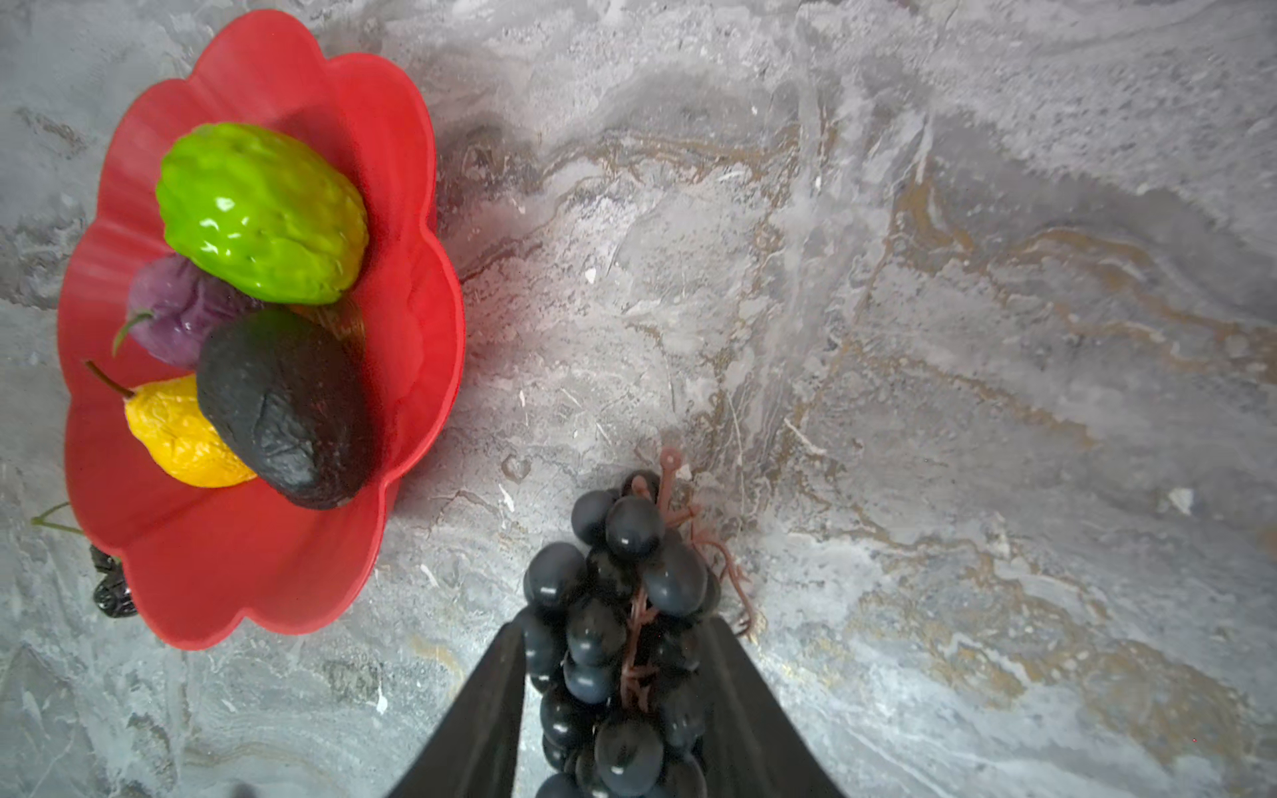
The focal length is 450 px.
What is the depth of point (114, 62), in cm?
32.7
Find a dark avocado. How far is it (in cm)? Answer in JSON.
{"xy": [277, 378], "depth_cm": 18.3}
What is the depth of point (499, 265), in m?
0.206
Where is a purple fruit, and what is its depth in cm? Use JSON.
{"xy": [183, 303], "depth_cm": 20.4}
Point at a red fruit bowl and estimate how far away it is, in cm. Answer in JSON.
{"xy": [228, 555], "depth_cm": 21.3}
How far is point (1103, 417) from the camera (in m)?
0.134
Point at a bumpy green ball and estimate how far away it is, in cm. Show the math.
Pixel: (263, 214)
Edges: (225, 280), (301, 143)
Span in the image = √((301 - 225)² + (280 - 143)²) = 157 px
Real span ≈ 6.4 cm
Distance from the camera = focal length × real span / span in the image = 450 × 6.4 / 157 = 18.3 cm
